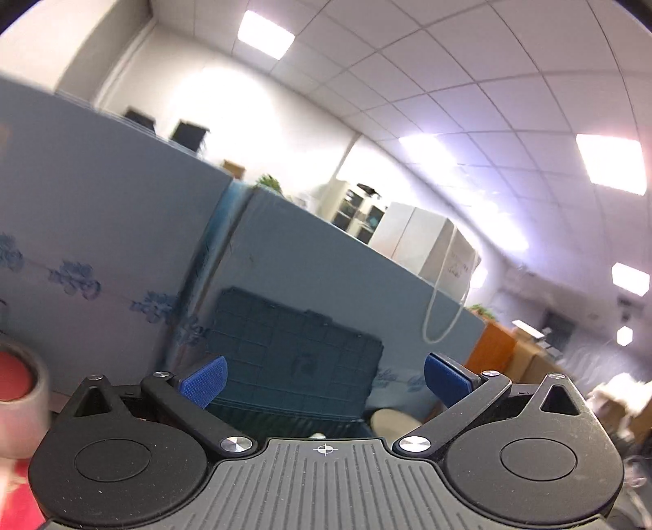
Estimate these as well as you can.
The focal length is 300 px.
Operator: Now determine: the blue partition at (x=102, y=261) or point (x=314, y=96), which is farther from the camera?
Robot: Out of the blue partition at (x=102, y=261) and point (x=314, y=96), the one further from the camera is point (x=314, y=96).
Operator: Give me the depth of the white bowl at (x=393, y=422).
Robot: Relative to the camera, the white bowl at (x=393, y=422) sits at a depth of 40 centimeters.
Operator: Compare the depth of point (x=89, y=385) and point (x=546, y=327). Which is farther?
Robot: Looking at point (x=89, y=385) and point (x=546, y=327), the one further back is point (x=546, y=327).
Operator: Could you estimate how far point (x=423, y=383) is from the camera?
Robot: From the lens, point (x=423, y=383) is about 44 centimeters away.
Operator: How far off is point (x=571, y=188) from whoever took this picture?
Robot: Point (x=571, y=188) sits 213 centimeters from the camera.
